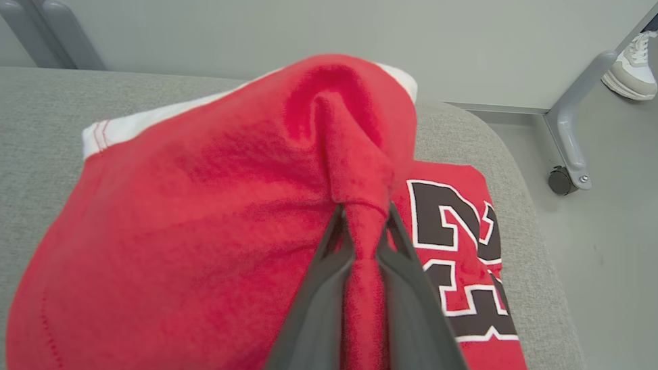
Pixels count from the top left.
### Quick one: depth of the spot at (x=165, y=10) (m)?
0.525 metres

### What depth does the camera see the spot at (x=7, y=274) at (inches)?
7.1 inches

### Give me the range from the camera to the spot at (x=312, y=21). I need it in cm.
54.8 centimetres

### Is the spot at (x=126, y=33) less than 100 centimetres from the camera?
yes

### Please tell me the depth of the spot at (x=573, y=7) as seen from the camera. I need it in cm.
52.4 centimetres

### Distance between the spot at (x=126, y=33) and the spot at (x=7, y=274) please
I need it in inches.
19.9 inches

